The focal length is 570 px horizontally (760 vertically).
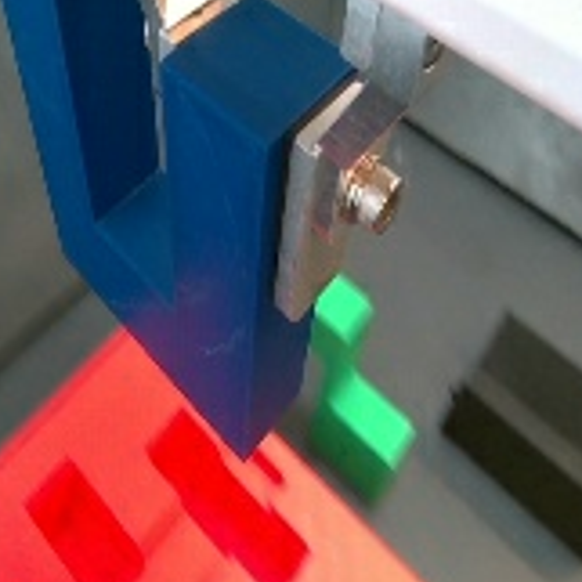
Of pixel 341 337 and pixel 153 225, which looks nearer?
pixel 153 225

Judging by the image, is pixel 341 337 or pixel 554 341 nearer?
pixel 341 337

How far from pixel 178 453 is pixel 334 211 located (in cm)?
27.9

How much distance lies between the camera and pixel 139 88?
18.4 centimetres

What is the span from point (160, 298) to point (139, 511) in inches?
6.78

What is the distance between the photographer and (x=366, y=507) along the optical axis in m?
0.40

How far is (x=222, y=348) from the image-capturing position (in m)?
0.17

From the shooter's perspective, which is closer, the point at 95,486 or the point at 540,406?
the point at 95,486

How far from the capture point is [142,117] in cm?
19.1

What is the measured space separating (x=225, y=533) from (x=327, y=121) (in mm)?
284

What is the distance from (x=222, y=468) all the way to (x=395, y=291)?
0.22m

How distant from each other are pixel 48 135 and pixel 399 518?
31.3cm

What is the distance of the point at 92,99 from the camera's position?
169mm

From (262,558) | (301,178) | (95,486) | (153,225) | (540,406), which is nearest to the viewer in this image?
(301,178)

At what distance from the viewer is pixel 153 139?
7.87 inches

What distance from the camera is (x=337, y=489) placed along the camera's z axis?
0.41 meters

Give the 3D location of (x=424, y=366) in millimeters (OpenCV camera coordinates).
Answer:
(107, 47, 475)

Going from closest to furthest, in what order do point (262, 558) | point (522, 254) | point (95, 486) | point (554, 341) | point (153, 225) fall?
point (153, 225) → point (95, 486) → point (262, 558) → point (554, 341) → point (522, 254)

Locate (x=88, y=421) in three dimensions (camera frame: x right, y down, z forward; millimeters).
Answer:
(-128, 62, 343)

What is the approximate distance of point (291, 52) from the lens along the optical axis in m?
0.13

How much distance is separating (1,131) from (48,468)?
0.21 metres

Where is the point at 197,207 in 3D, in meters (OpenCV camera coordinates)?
(-0.024, -0.016, 0.145)

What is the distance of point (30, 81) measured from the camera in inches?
6.91
